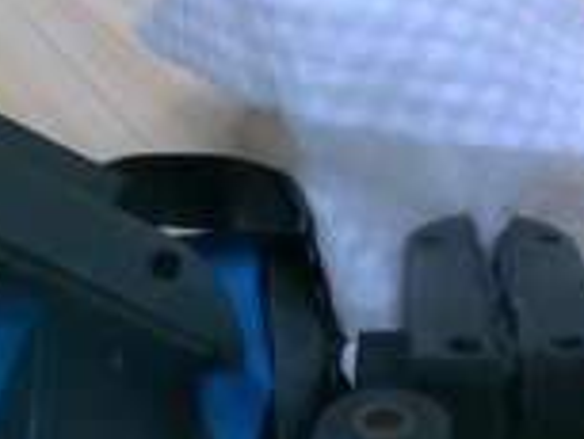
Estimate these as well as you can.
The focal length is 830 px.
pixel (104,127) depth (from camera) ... 16 centimetres
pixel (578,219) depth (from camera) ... 9 centimetres
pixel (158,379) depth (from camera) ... 10 centimetres
